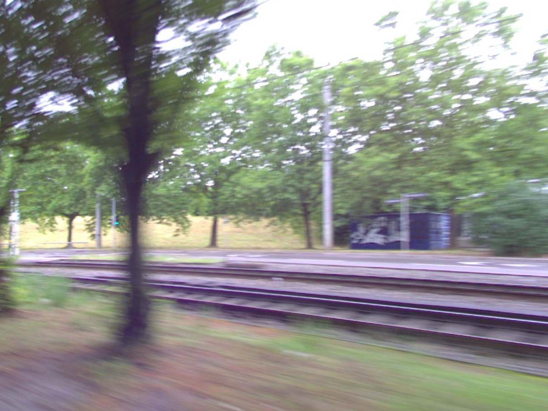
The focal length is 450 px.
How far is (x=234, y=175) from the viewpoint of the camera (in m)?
35.1

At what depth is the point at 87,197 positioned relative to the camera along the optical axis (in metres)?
42.9

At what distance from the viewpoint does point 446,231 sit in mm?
34154

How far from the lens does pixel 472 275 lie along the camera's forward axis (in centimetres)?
1352

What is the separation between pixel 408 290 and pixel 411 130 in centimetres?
1767

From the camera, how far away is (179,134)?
14.4 ft

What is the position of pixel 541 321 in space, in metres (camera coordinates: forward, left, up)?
(6.84, -3.79, -1.63)

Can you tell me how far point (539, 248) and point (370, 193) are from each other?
8.66 m

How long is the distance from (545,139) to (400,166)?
7.39 m

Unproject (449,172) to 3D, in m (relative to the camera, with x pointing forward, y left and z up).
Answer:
(24.57, -8.98, 1.59)

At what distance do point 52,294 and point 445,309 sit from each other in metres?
7.58

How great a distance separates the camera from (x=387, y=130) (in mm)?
26269

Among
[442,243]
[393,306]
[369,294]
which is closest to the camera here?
[393,306]

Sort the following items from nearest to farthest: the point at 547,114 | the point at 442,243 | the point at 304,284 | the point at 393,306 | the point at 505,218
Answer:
the point at 393,306
the point at 304,284
the point at 505,218
the point at 547,114
the point at 442,243

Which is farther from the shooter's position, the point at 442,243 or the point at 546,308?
the point at 442,243

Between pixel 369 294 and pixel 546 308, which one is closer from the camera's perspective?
pixel 546 308

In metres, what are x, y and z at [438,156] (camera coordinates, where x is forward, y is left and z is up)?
(24.91, -8.53, 2.45)

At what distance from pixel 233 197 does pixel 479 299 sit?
2453 centimetres

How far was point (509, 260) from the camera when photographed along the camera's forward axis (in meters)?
19.5

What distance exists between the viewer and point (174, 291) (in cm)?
1142

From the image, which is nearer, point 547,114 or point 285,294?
point 285,294

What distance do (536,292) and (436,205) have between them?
30.9 m

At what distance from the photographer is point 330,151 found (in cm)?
2922
